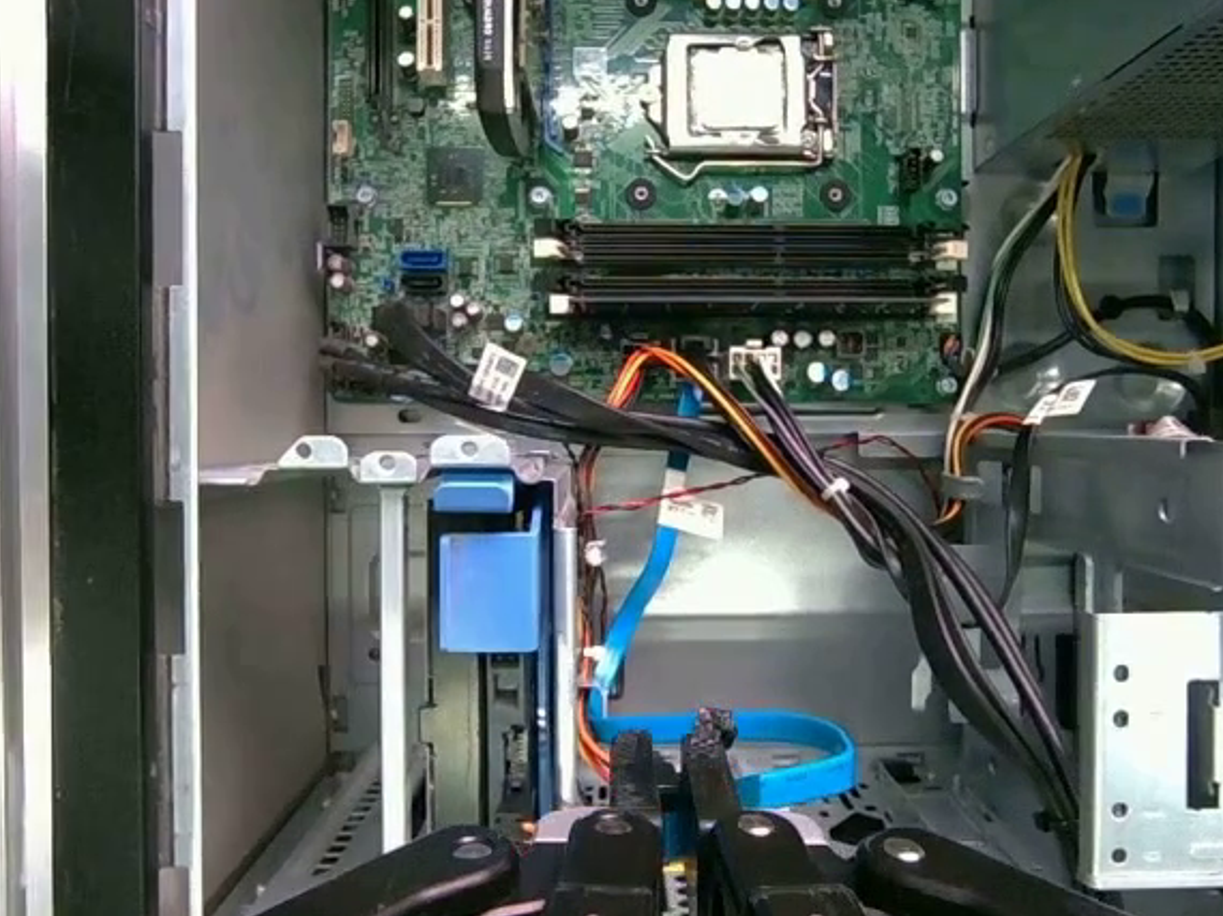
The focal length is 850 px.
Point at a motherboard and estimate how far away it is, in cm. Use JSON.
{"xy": [621, 129], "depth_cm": 32.4}
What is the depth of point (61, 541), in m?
0.17
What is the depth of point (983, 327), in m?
0.32
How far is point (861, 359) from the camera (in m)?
0.33
